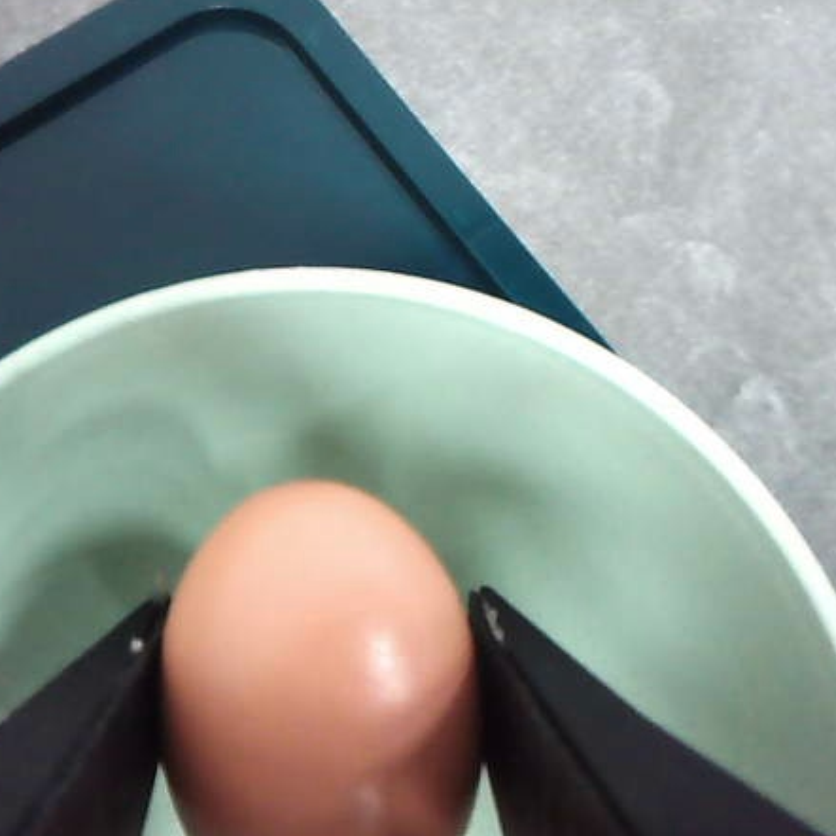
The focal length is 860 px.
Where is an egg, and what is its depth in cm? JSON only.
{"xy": [318, 674], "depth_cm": 9.7}
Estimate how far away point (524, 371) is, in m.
0.118
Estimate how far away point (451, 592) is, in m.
0.113
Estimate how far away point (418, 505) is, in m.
0.149
